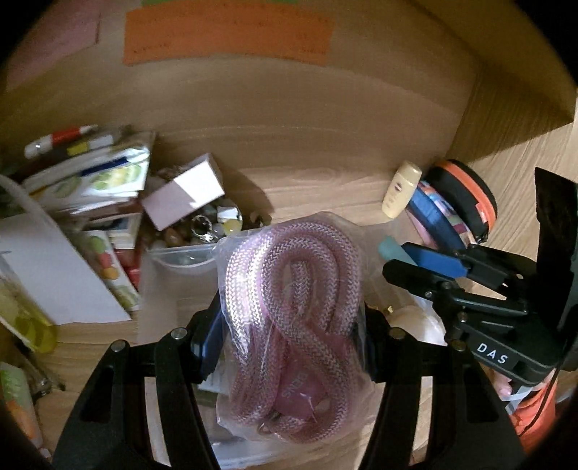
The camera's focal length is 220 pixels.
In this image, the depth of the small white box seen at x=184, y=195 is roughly 17.3 centimetres.
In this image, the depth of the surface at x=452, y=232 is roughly 27.2 centimetres.
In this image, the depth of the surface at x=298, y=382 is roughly 7.4 centimetres.
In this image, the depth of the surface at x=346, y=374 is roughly 7.1 centimetres.
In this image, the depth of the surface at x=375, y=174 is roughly 34.0 centimetres.
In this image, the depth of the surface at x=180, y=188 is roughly 16.8 centimetres.
